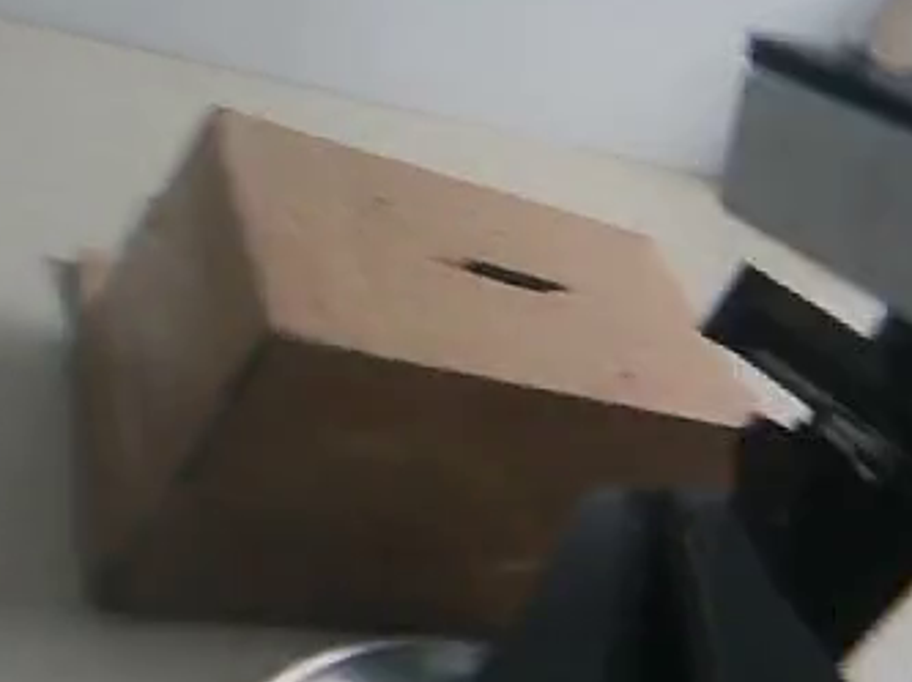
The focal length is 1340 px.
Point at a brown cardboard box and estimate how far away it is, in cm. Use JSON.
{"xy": [362, 371], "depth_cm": 38.1}
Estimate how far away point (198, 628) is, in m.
0.409
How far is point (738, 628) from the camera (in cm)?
9.1
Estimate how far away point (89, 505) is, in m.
0.415
